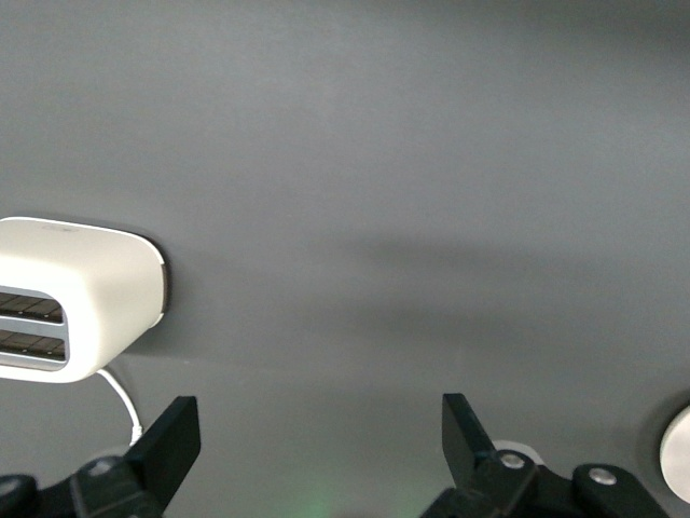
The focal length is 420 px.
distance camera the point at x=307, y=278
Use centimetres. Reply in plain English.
In camera coordinates, the point at x=307, y=278 has a depth of 55.3 cm.

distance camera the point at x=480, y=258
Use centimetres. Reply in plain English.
In camera coordinates, the point at x=480, y=258 has a depth of 53.5 cm.

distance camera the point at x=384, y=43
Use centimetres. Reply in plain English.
In camera coordinates, the point at x=384, y=43 has a depth of 46.7 cm.

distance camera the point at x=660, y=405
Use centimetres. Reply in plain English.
In camera coordinates, the point at x=660, y=405 has a depth of 58.8 cm.

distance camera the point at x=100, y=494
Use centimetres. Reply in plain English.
In camera coordinates, the point at x=100, y=494 has a depth of 9.6 cm.

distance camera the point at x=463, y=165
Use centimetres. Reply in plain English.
In camera coordinates, the point at x=463, y=165 has a depth of 50.2 cm.

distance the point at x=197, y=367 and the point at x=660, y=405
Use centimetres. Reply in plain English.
The distance separating the point at x=197, y=367 and the point at x=660, y=405 is roughly 66.2 cm.

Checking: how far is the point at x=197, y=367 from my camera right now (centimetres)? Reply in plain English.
The distance from the camera to the point at x=197, y=367 is 60.0 cm.

